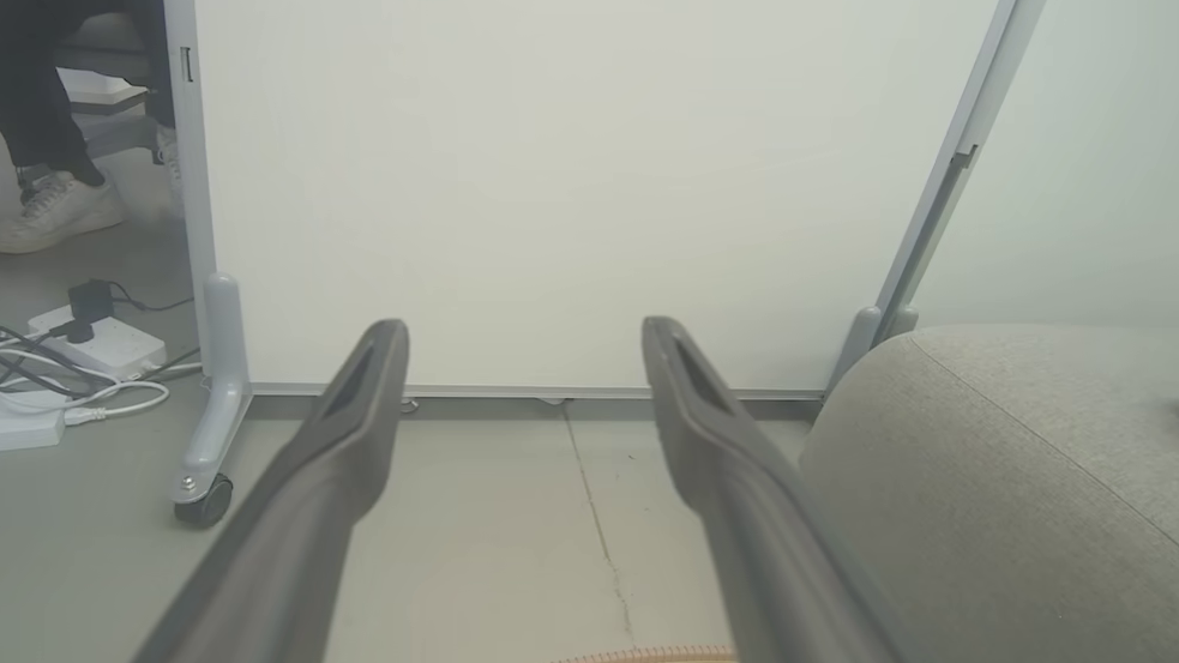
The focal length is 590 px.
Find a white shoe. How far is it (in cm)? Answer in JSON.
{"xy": [73, 209], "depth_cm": 128.6}
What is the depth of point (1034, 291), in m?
0.957
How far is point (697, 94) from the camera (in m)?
0.708
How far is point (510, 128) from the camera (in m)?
0.689
